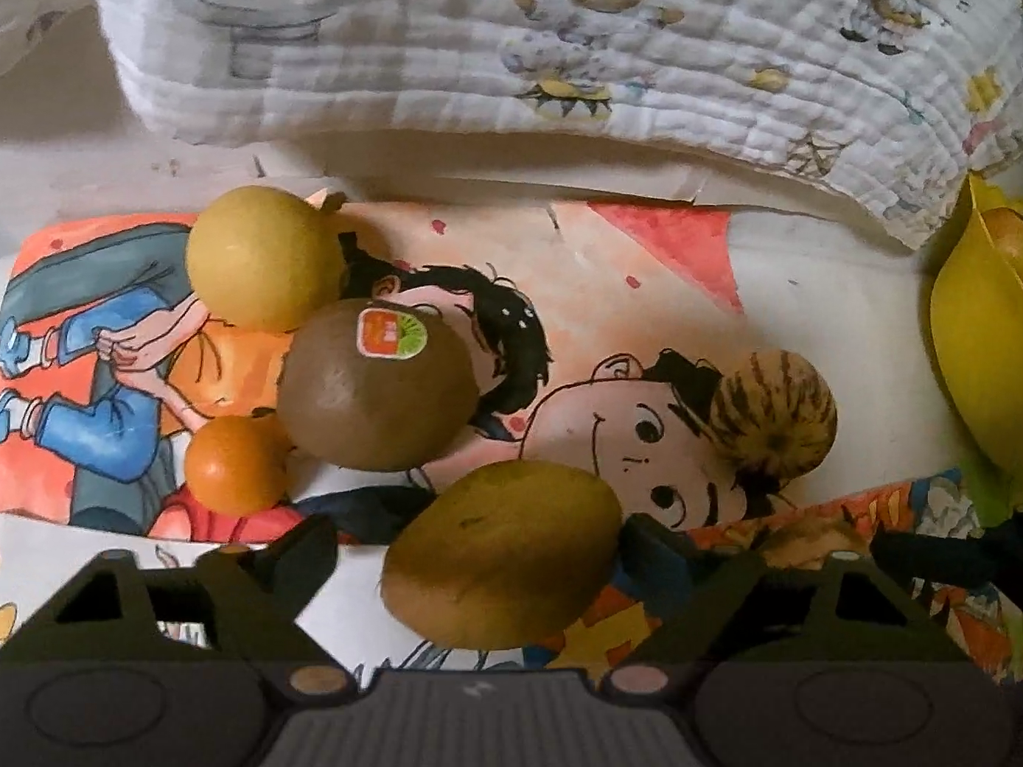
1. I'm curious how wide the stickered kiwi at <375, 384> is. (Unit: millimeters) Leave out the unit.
65
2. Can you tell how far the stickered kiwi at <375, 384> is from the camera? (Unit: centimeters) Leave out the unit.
15.8
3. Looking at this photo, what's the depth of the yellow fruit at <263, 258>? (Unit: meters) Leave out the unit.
0.175
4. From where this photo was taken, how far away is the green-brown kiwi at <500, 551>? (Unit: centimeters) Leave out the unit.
13.5
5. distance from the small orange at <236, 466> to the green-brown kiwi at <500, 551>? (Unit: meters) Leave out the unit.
0.087
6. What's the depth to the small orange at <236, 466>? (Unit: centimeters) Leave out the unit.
15.8
